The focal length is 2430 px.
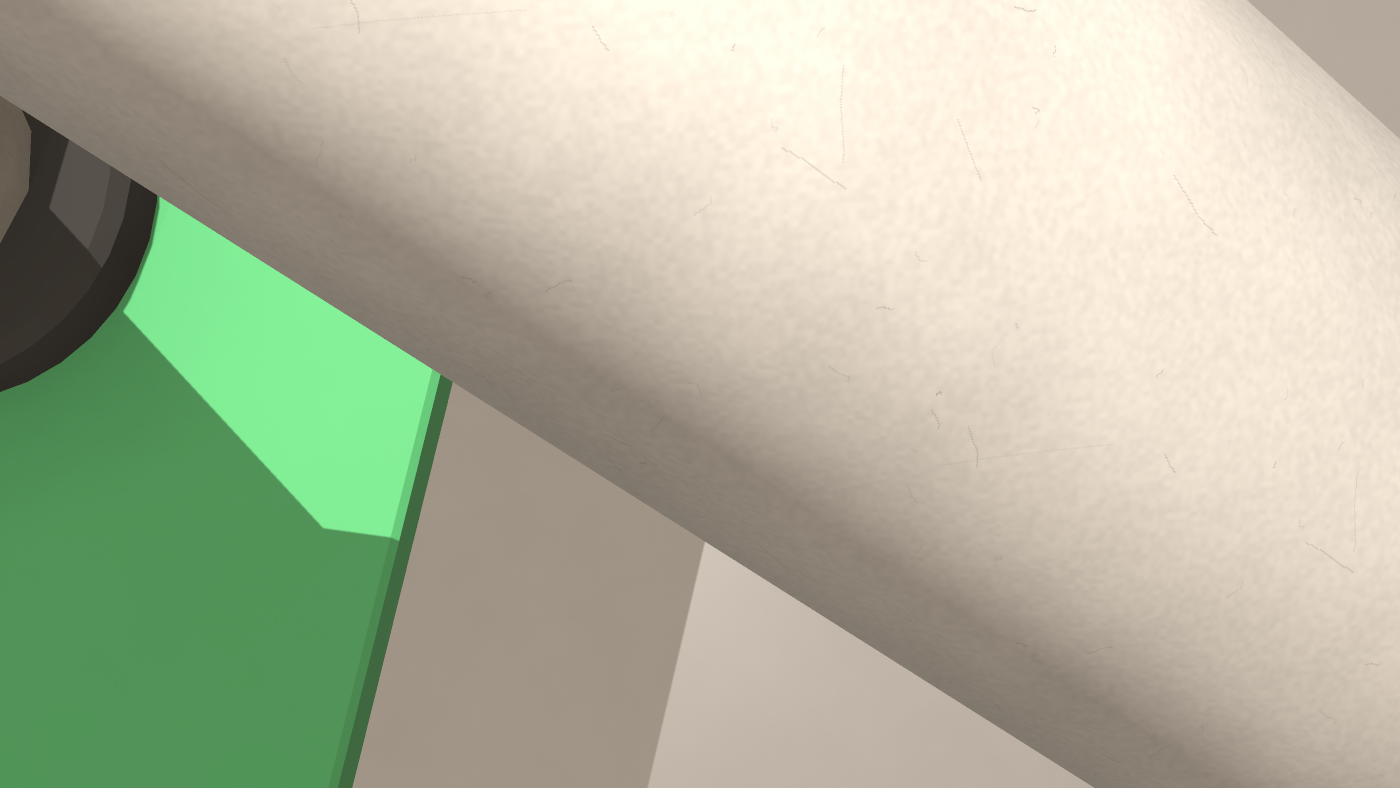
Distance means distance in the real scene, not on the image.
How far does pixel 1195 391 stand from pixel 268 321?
1.449 feet

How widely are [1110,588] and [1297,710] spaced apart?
0.023 metres

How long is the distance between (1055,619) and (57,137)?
42.4cm

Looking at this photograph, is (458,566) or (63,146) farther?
(458,566)

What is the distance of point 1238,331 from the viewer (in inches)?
7.13

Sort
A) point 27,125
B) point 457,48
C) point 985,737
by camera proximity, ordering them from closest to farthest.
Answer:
point 457,48, point 27,125, point 985,737

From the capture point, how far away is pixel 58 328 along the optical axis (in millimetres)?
569

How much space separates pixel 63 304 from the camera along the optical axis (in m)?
0.565

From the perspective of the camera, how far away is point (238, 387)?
0.596m

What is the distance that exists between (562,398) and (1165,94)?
49 millimetres

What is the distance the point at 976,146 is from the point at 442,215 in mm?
37

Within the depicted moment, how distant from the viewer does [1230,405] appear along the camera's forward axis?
18.2cm

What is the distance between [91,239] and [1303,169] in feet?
1.386

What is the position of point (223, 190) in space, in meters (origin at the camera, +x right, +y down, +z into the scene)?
(-0.033, -0.014, 0.166)

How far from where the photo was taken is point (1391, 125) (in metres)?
1.500

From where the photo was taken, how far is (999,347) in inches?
6.83

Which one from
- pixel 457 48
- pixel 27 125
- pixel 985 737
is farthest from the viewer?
pixel 985 737

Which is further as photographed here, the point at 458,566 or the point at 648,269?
the point at 458,566

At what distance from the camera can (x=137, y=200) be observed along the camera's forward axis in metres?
0.579

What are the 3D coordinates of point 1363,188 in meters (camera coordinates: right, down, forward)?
(0.052, -0.016, 0.191)

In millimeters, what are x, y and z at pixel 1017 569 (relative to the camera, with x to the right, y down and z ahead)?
(24, 13, 186)

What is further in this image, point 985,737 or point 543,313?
point 985,737

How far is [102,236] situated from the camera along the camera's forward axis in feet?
1.858
